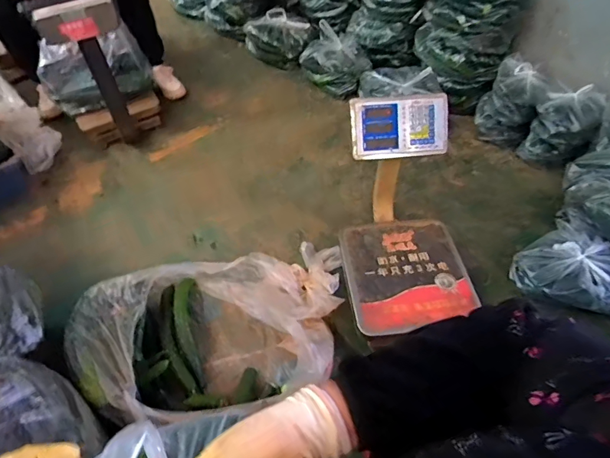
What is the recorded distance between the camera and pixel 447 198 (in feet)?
4.768

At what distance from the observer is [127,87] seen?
5.119 ft

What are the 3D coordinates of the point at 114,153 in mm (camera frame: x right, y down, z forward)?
(-698, -276, 1569)

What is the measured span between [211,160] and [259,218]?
1.126 ft

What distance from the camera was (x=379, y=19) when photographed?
176.0cm

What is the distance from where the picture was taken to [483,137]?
63.62 inches

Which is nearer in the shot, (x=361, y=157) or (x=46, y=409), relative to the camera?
(x=46, y=409)

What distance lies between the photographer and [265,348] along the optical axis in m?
1.052

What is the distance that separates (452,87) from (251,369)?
4.229ft

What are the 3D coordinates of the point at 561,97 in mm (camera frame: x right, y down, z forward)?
(833, -427, 1385)

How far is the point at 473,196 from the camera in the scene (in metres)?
1.423

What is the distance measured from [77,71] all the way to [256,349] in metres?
1.202

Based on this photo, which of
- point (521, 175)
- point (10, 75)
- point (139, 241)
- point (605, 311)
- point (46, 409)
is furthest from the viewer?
point (10, 75)

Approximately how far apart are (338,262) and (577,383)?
36.20 inches

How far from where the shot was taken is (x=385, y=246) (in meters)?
1.158

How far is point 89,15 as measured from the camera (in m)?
1.181

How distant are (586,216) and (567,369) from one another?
101.4 cm

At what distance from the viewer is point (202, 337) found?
1041 millimetres

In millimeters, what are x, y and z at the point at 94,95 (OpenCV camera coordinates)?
(-775, -489, 1570)

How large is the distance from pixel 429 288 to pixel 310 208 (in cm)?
45.6

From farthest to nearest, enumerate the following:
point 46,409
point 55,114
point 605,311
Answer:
point 55,114 > point 605,311 > point 46,409

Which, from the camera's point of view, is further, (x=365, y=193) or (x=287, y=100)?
(x=287, y=100)

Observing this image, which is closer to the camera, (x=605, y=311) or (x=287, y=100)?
(x=605, y=311)
